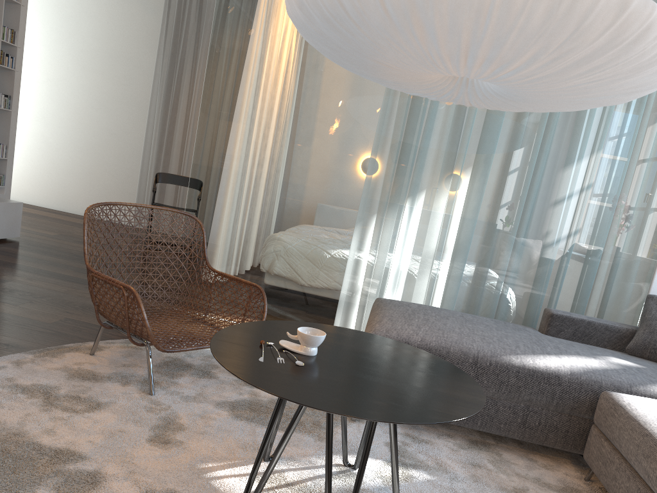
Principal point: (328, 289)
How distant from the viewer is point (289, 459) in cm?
204

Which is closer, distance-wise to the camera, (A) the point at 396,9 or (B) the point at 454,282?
(A) the point at 396,9

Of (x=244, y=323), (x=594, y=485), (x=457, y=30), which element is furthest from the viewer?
(x=594, y=485)

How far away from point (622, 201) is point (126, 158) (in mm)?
5736

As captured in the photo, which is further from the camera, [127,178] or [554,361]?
[127,178]

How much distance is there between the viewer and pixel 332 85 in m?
3.39

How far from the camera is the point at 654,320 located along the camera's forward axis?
2933 mm

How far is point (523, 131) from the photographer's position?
329 cm

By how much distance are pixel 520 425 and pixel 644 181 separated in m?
1.78

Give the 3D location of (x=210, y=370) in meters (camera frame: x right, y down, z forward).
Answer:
(-0.57, 0.39, 2.76)

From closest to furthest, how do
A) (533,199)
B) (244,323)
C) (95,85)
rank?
(244,323), (533,199), (95,85)

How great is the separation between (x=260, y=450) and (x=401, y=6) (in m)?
1.38

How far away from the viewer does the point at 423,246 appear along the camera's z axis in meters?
3.47

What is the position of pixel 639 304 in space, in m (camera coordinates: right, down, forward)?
(1.84, 0.09, 3.35)

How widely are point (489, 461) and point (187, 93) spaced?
219 inches

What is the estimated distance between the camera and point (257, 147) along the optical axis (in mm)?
3504

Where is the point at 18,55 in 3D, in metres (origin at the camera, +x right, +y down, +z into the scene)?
(-2.72, -2.05, 4.98)

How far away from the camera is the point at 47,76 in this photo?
6.99 meters

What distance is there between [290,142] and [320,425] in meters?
1.85

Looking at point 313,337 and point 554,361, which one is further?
point 554,361

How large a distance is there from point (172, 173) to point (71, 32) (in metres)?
2.20

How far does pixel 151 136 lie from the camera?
6626 millimetres

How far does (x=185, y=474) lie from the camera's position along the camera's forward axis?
1.81 metres
